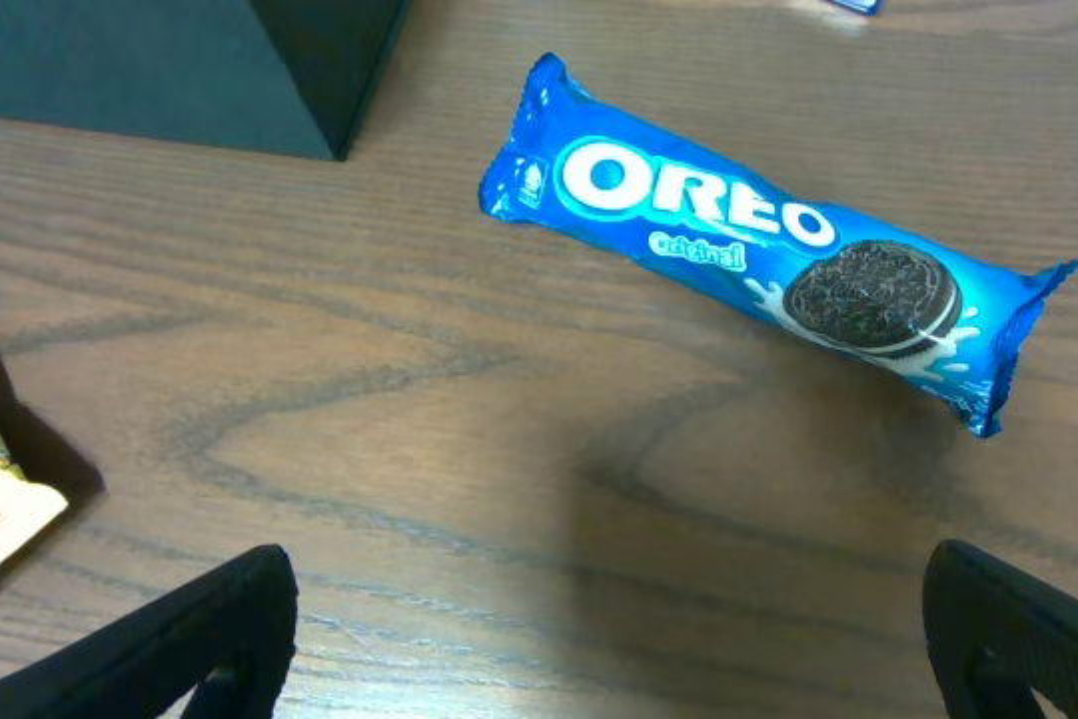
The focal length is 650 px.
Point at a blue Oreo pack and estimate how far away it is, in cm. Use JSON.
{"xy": [887, 298], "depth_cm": 18.5}
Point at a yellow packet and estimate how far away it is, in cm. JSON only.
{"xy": [12, 506], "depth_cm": 18.6}
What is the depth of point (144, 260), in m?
0.237
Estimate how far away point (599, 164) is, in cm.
20.5
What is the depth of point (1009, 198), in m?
0.247
